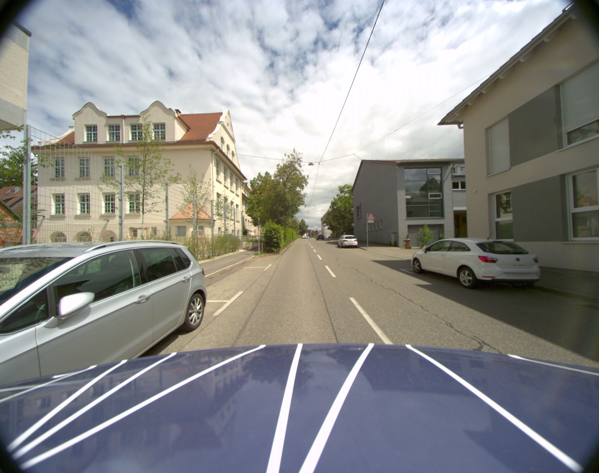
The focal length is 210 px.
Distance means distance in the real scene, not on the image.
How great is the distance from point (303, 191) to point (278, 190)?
5.38 metres

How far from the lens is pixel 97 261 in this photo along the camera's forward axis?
2409mm

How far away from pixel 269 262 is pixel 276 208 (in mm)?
7964

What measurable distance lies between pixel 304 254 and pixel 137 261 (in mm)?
15441

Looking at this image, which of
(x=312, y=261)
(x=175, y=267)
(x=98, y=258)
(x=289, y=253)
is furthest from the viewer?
(x=289, y=253)

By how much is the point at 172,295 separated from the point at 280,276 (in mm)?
6237

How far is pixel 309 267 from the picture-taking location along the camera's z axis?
11.7 m

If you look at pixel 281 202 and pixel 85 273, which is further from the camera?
pixel 281 202

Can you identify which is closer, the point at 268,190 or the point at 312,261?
the point at 312,261

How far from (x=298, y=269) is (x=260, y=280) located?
2789 mm

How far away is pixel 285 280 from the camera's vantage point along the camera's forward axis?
823 cm

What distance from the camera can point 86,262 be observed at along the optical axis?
2.36m

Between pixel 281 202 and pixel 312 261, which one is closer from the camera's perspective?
pixel 312 261

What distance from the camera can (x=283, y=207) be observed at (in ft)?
76.9

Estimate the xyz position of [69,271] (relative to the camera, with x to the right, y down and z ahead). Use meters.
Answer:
(-2.25, 0.32, 2.05)

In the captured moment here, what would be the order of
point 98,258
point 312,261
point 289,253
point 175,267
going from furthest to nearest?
point 289,253 > point 312,261 > point 175,267 > point 98,258

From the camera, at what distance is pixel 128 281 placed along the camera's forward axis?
2546 mm

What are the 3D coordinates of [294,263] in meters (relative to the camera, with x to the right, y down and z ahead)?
(-0.37, 1.54, 13.02)

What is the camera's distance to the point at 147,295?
2.71m

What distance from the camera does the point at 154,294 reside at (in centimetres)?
284

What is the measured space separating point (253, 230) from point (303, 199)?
114 ft

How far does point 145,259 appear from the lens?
2.94m

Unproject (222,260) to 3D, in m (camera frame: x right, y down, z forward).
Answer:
(-5.24, 1.47, 14.06)
